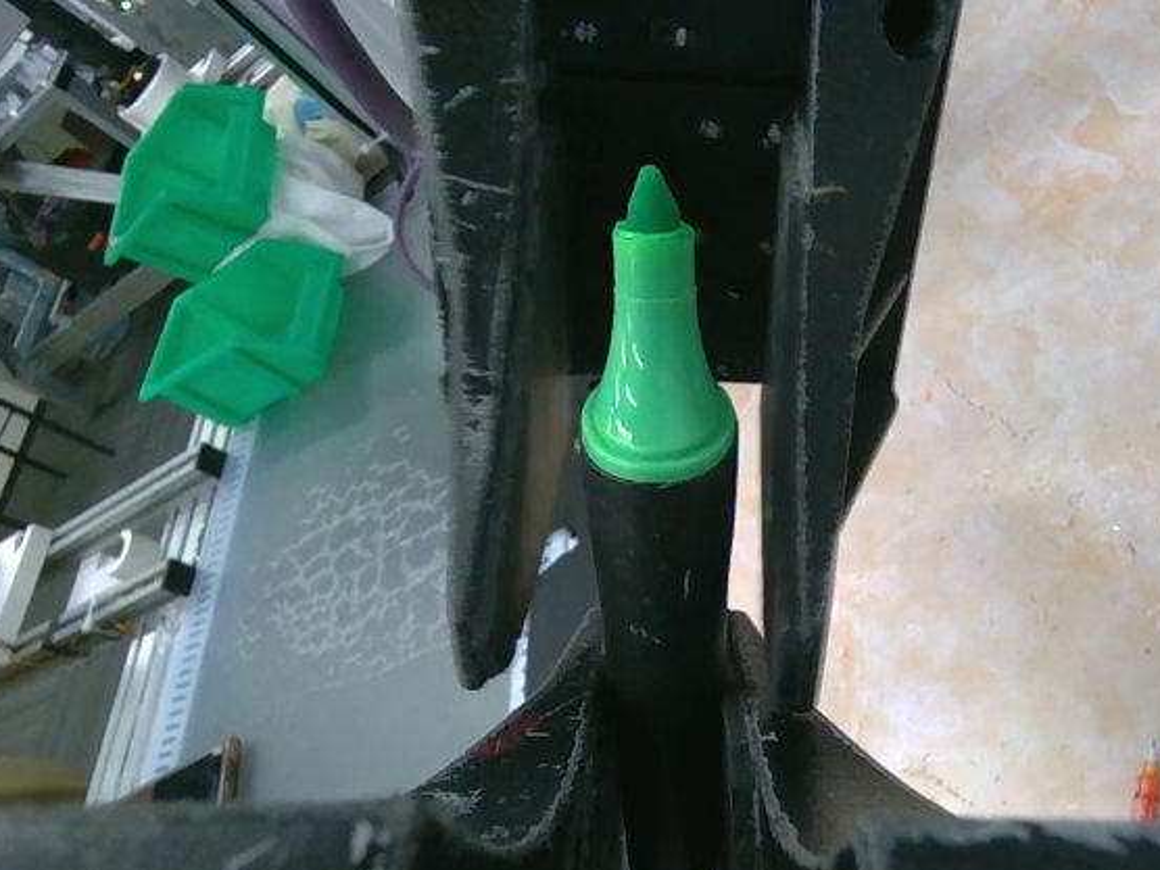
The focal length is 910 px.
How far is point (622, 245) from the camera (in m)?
0.085
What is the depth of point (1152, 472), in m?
0.367
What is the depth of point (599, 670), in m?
0.110
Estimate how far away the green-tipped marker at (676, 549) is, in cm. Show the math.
Actual size ≈ 1.4 cm
Opposite edges: (593, 546), (729, 551)
Size in pixels = sqrt((729 - 593)^2 + (551 - 546)^2) = 136 px
Distance = focal length * actual size / size in pixels = 910 * 1.4 / 136 = 9.4 cm
